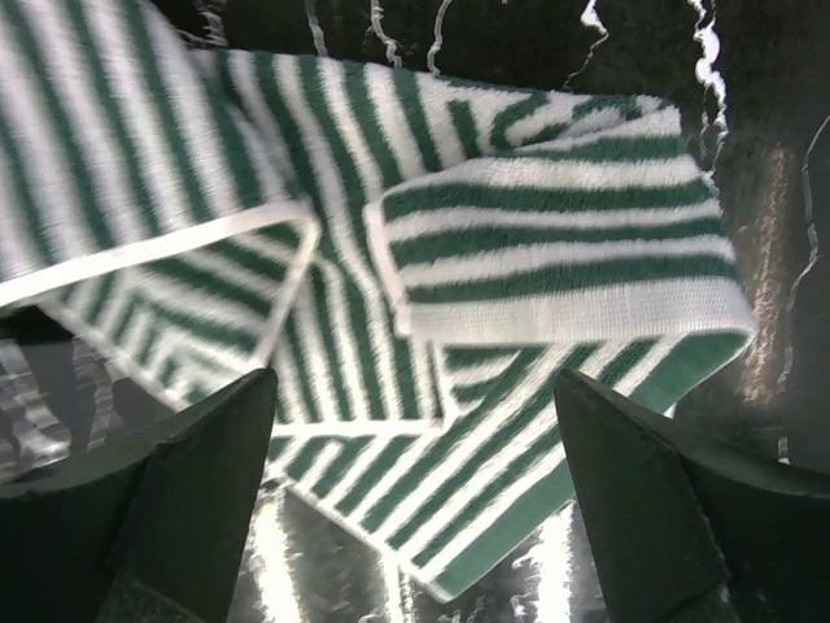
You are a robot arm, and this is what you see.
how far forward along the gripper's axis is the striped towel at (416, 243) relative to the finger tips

The striped towel at (416, 243): 4.5 cm.

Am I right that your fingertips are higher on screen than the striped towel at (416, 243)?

No.

